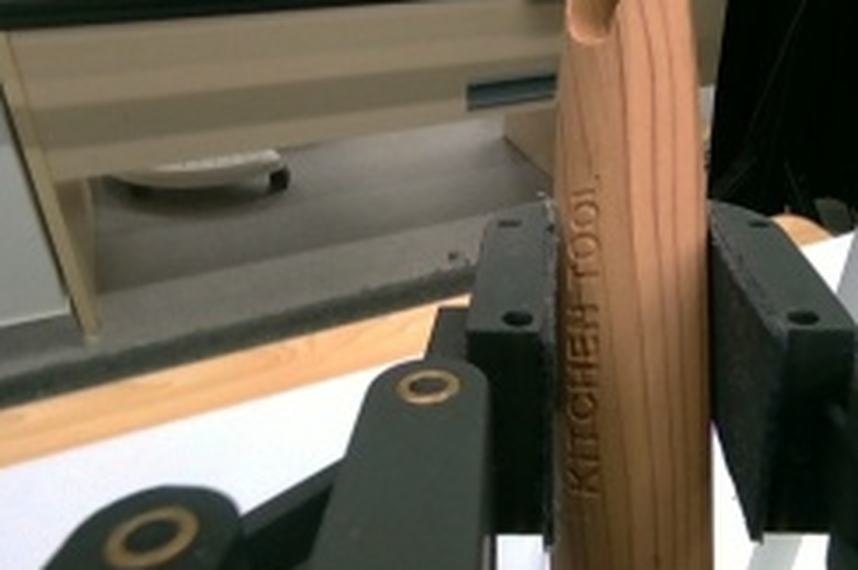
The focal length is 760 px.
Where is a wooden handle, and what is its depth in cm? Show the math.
Location: (632, 550)
Edge pixels: (562, 244), (705, 244)
Apparent span = 705 − 562 = 143 px
Physical span ≈ 1.8 cm
Depth = focal length × physical span / apparent span = 760 × 1.8 / 143 = 9.6 cm
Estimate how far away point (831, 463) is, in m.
0.08
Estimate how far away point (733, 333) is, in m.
0.09
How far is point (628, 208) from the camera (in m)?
0.09
